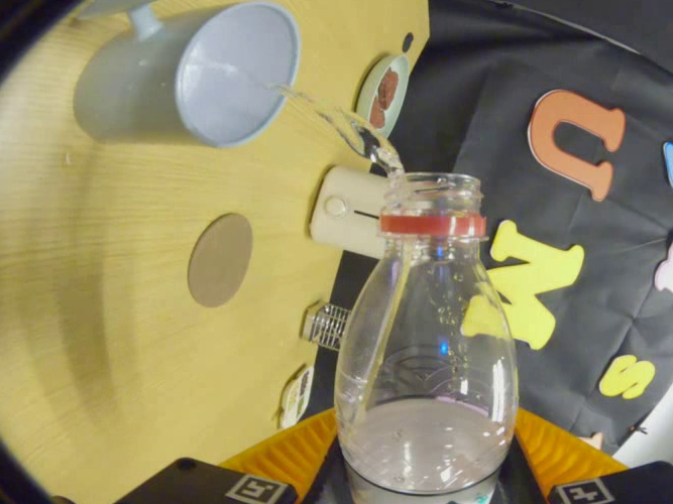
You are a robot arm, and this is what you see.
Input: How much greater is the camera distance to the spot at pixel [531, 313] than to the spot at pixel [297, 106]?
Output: about 461 mm
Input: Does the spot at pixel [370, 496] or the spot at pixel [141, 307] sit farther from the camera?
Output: the spot at pixel [141, 307]
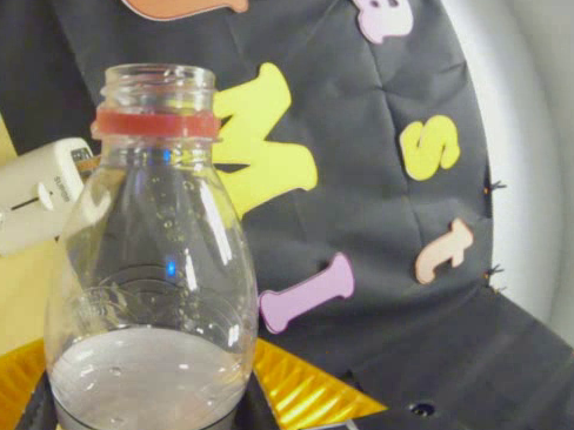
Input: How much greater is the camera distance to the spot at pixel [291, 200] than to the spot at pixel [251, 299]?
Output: about 855 mm
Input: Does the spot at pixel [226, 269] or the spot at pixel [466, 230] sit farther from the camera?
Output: the spot at pixel [466, 230]
